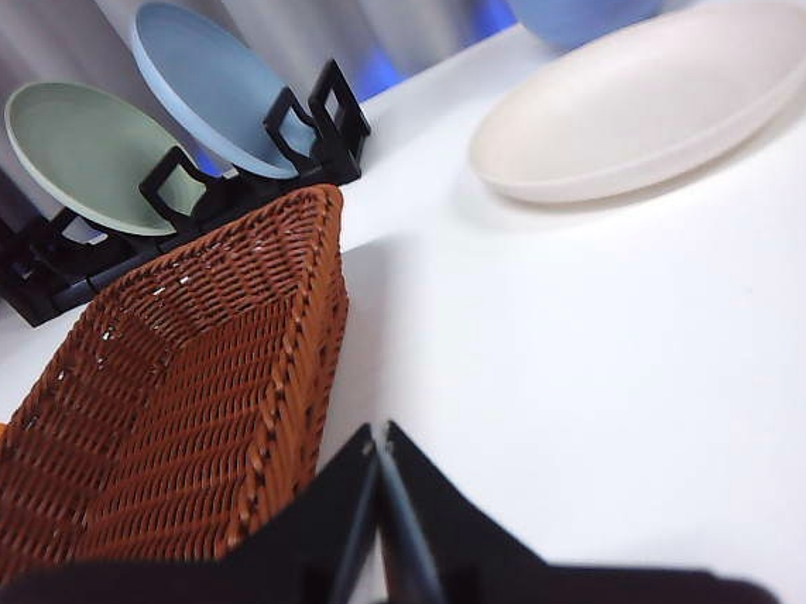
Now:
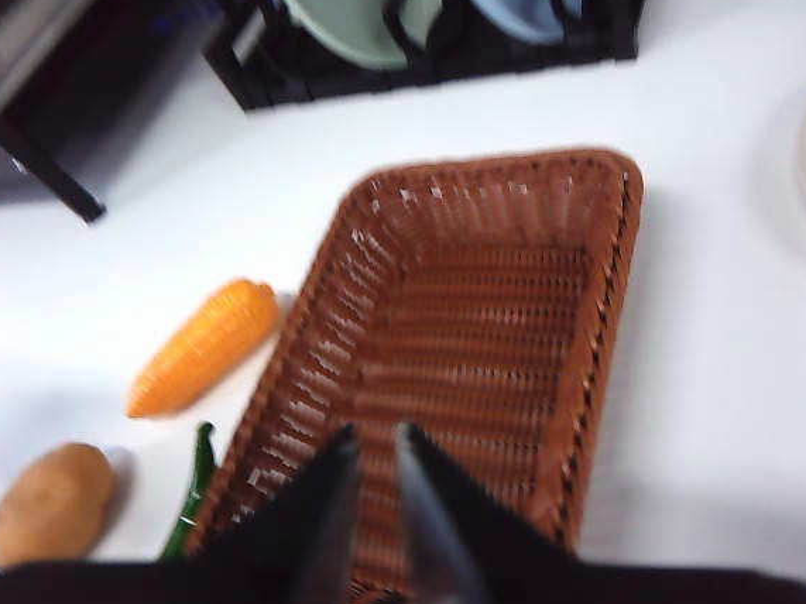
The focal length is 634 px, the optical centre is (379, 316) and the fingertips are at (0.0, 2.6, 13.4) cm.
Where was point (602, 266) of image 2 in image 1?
[306, 267]
